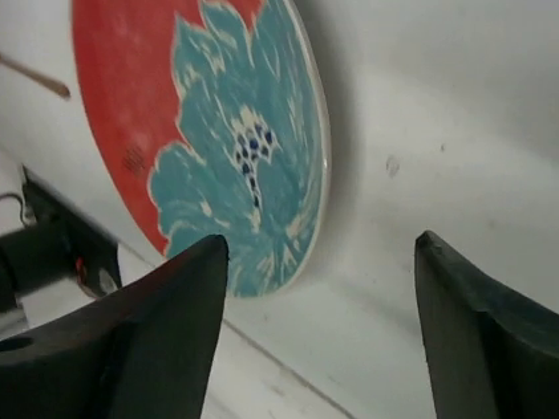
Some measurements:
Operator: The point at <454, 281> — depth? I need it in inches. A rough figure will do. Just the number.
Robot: 4
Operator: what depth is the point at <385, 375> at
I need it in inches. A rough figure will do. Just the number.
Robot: 10
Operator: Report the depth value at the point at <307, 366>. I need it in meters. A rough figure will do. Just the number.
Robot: 0.32
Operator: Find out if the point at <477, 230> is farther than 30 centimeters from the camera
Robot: No.
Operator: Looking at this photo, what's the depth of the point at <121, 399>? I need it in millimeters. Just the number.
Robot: 83
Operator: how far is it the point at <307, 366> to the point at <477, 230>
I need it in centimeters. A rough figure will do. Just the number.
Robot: 16
